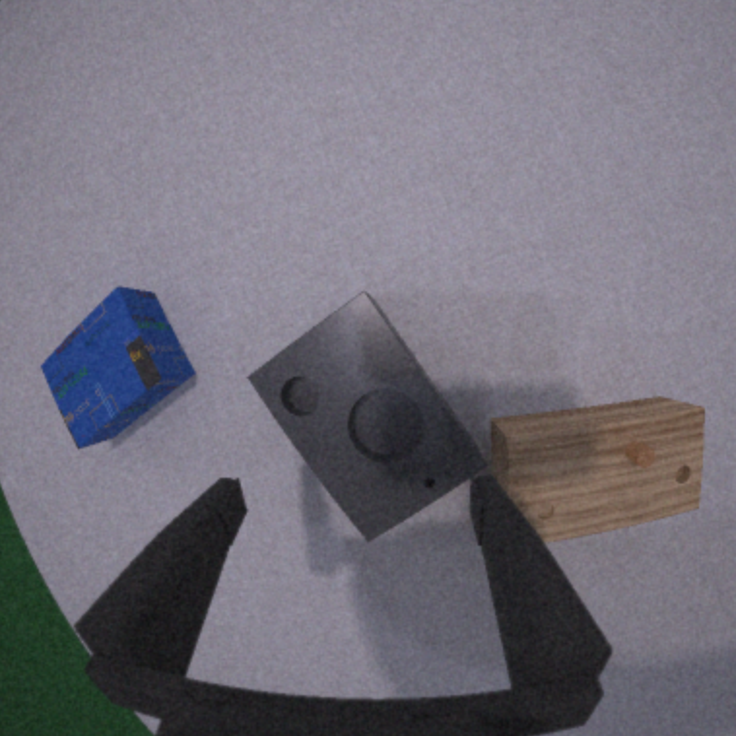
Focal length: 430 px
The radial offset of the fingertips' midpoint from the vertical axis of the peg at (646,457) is 11 centimeters.
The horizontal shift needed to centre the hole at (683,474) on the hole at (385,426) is 13 centimeters.
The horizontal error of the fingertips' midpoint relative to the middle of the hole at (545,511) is 7 centimeters.
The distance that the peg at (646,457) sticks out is 1 centimeter.
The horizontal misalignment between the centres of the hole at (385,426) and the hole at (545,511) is 7 centimeters.
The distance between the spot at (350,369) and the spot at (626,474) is 12 centimeters.
